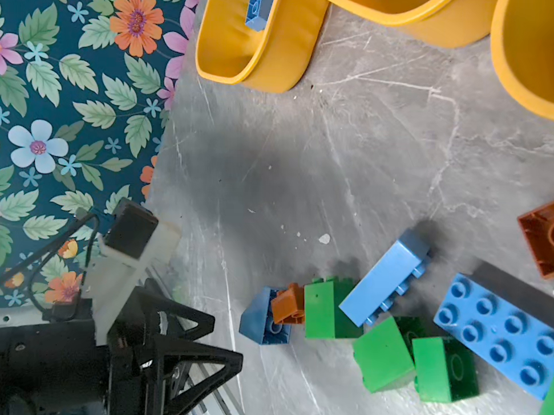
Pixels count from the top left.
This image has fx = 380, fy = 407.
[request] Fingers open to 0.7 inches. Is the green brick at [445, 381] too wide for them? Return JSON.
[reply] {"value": true}
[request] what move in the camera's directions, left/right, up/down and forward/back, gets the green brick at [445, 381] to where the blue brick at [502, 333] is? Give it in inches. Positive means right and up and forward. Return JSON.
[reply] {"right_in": 1.0, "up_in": 1.0, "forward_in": -0.3}
